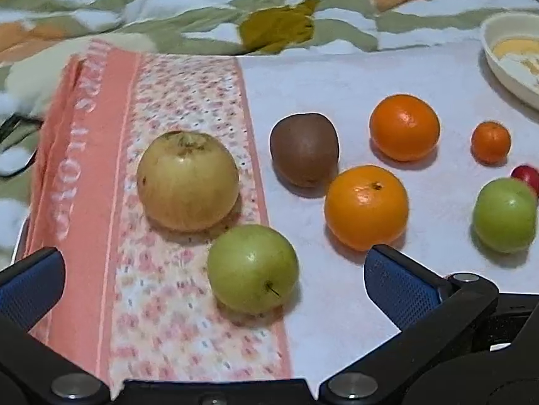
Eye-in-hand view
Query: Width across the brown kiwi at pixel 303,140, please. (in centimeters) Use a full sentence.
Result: To fit around the brown kiwi at pixel 303,140, the fingers should spread 5.2 cm.
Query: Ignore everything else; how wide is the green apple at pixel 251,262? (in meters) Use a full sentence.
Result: The true width of the green apple at pixel 251,262 is 0.054 m.
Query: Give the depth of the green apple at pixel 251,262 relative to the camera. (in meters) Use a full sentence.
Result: The z-distance from the camera to the green apple at pixel 251,262 is 0.261 m.
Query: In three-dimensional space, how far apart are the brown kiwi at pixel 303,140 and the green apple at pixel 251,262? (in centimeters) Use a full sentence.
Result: Measured in 3D, the distance from the brown kiwi at pixel 303,140 to the green apple at pixel 251,262 is 11.9 cm.
